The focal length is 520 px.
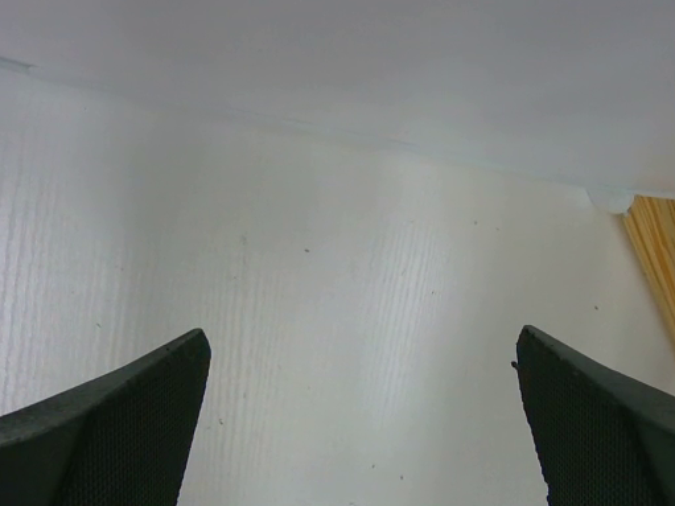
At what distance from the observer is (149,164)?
0.263m

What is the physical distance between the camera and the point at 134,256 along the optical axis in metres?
0.267

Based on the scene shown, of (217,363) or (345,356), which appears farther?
(345,356)

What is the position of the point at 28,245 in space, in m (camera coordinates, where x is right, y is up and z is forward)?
(-0.144, 0.004, 0.247)

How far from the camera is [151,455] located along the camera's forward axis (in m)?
0.110

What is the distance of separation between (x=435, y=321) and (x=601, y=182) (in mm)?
155

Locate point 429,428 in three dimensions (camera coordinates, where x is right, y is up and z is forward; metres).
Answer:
(0.067, -0.128, 0.369)

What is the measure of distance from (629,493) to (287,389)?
251 mm

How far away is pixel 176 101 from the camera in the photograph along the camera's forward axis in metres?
0.263

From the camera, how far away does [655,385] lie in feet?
1.581

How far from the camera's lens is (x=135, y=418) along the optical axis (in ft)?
0.338

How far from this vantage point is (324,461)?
335mm

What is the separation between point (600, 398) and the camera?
9.1cm

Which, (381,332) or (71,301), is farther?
(381,332)

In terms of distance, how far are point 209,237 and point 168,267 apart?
0.026 metres

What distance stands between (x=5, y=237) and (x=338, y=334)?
18.2 centimetres

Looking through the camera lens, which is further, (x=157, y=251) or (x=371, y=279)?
(x=371, y=279)

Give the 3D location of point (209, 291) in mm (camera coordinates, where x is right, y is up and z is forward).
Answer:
(-70, -21, 286)

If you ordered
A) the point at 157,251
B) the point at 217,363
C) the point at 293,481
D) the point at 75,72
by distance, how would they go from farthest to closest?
the point at 293,481, the point at 217,363, the point at 157,251, the point at 75,72

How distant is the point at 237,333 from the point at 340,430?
0.328ft

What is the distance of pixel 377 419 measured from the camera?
0.348 m

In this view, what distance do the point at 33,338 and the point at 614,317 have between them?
43.0 centimetres

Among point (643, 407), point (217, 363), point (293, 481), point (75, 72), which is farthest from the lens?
point (293, 481)
